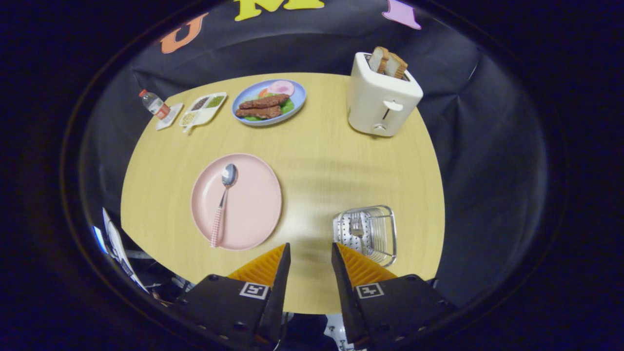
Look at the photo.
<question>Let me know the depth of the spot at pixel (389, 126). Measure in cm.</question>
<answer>It's 29.8 cm away.</answer>
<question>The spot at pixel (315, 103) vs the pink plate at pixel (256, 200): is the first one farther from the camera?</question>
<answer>Yes.</answer>
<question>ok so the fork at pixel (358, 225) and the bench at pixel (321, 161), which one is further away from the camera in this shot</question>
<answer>The more distant is the bench.</answer>
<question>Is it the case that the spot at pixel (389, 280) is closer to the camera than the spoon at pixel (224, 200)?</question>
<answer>Yes.</answer>
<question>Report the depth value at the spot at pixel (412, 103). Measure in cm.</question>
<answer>I'd say 21.6 cm.</answer>
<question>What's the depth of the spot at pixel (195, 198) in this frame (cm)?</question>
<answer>Roughly 26.0 cm from the viewpoint.</answer>
